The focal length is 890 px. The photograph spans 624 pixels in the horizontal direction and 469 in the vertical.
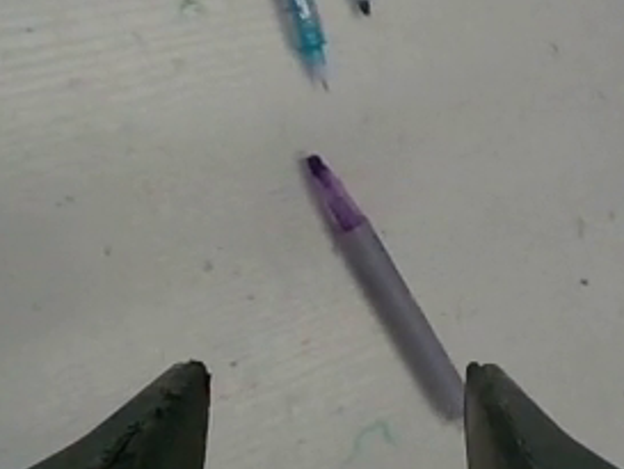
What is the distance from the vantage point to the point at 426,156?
29.4cm

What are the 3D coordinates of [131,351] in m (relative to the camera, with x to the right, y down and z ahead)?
(-0.051, 0.033, 0.262)

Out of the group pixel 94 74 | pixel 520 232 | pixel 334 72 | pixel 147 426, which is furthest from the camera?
pixel 520 232

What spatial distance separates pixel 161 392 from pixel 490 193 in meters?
0.199

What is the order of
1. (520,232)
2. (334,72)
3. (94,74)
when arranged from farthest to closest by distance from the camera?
(520,232) → (334,72) → (94,74)

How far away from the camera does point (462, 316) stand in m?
0.303

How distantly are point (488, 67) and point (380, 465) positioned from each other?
138 mm

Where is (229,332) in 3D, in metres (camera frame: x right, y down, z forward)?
(-0.024, 0.030, 0.273)

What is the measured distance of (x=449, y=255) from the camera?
0.980 feet

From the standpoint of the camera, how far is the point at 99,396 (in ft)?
0.851

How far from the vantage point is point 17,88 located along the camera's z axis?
0.247m

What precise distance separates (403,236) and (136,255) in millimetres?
86

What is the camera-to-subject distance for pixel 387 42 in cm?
28.6

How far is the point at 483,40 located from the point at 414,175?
0.174ft

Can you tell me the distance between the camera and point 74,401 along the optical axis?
0.844 feet

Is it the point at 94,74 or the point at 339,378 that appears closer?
the point at 94,74

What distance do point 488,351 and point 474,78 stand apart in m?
0.094

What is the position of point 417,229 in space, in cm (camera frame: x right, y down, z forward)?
(3.5, -0.2, 29.4)

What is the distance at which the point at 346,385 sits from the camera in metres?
0.288

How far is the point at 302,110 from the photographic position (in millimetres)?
277

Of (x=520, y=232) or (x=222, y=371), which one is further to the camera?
(x=520, y=232)

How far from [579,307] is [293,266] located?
4.44 inches
